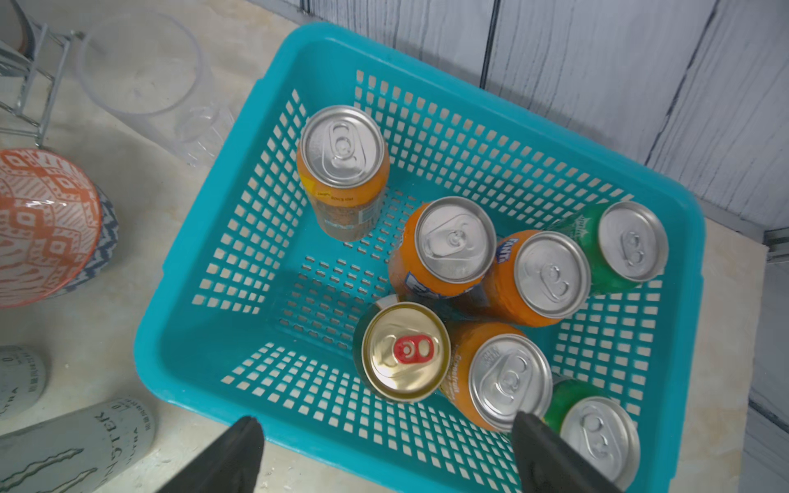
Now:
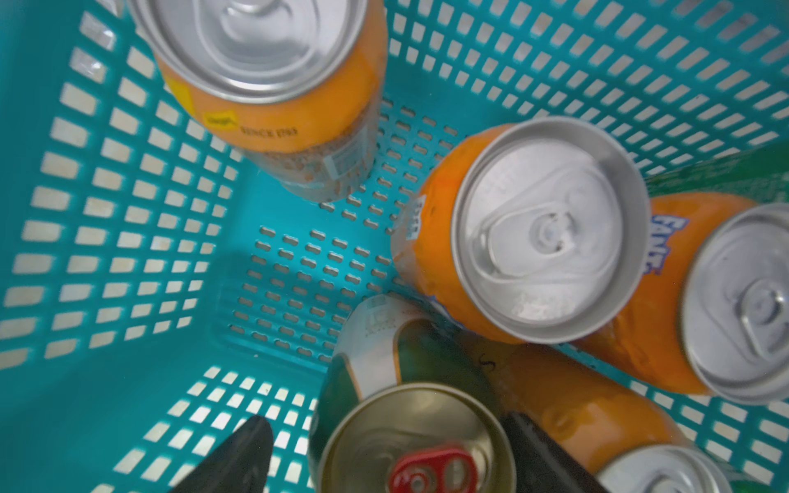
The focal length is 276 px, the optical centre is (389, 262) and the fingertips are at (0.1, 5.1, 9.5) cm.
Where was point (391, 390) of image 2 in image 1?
[393, 305]
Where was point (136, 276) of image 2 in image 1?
[246, 272]
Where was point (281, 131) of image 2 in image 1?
[347, 198]
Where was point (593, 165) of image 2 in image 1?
[472, 214]
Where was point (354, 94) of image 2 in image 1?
[375, 186]
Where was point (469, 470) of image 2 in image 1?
[427, 341]
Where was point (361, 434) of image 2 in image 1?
[379, 324]
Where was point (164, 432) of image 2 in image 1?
[243, 371]
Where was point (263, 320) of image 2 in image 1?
[302, 316]
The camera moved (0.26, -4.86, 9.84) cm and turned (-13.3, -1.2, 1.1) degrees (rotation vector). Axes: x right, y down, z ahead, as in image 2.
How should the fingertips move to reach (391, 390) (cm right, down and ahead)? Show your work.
In image 1: (393, 305)
Lens distortion: small
With the camera's turn undone = (393, 305) rotated by (13.3, 1.2, -1.1) degrees = (399, 240)
Parallax in y = 240 - 390 = -150 px
Pixels from centre = 240 - 262 = -22 px
Depth = (focal length * move down - pixels from centre * move ahead) / parallax = (276 * (-4.86) - (-22) * 9.84) / (-150) = (-1341.36 - (-216.48)) / (-150) = -1124.88 / (-150) = 7.5 cm
Right of the camera ~ 0.1 cm
Down from the camera ~ 3.2 cm
From the fingertips = (right, down, depth) - fingertips = (0.1, 3.2, 7.5) - (0.1, 5.1, 9.5) = (0.0, -1.9, -2.0) cm
Would the fingertips close on that exact spot? no
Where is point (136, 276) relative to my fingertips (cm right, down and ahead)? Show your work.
In image 1: (246, 272)
Lens distortion: small
With the camera's turn undone = (246, 272) rotated by (13.3, 1.2, -1.1) degrees = (250, 210)
Parallax in x = 250 - 136 = 114 px
Pixels from centre = 250 - 389 = -139 px
Depth = (focal length * move right - pixels from centre * move ahead) / parallax = (276 * 0.26 - (-139) * 9.84) / 114 = (71.76 - (-1367.76)) / 114 = 1439.52 / 114 = 12.6 cm
Right of the camera = (x - centre x) * depth / focal length = (136 - 389) * 12.6 / 276 = -11.5 cm
Down from the camera = (y - centre y) * depth / focal length = (276 - 262) * 12.6 / 276 = 0.6 cm
From the fingertips = (right, down, depth) - fingertips = (-11.5, 0.6, 12.6) - (0.1, 5.1, 9.5) = (-11.6, -4.5, 3.1) cm
Would the fingertips close on that exact spot? no
